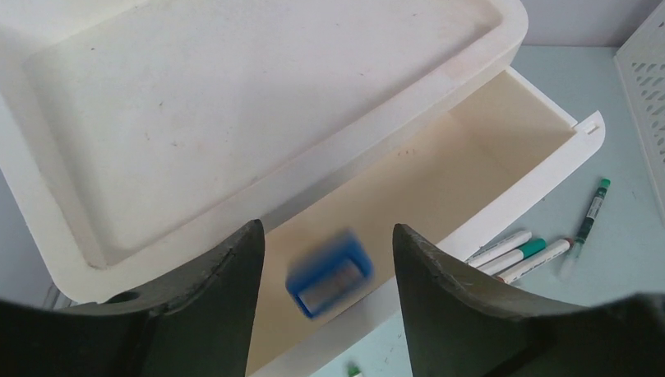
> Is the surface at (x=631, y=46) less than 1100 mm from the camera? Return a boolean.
True
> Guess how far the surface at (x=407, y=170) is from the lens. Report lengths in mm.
259 mm from the camera.
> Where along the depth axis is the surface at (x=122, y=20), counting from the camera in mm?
It's roughly 219 mm from the lens.
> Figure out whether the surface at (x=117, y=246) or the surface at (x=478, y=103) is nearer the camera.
I'd say the surface at (x=117, y=246).
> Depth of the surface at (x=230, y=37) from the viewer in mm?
It's 210 mm away.
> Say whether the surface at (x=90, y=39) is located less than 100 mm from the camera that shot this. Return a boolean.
False
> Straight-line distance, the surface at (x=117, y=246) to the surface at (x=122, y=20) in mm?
Roughly 148 mm.
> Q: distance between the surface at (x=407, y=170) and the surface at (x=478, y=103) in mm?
Estimated: 67 mm.
